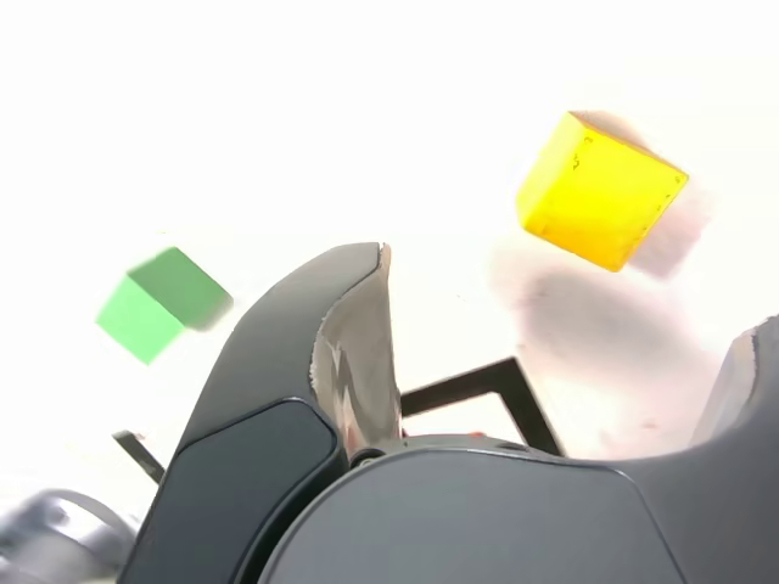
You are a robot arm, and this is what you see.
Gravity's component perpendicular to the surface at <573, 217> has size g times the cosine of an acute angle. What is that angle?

About 2°

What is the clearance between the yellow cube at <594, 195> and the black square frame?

About 8.0 centimetres

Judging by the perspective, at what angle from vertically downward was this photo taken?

About 29°

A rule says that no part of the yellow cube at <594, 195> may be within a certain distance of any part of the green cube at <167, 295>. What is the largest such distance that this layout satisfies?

About 16.0 centimetres

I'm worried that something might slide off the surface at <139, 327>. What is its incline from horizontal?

About 2°

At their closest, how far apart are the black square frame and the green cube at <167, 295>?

About 10.9 centimetres

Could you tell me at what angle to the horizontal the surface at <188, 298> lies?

About 87°

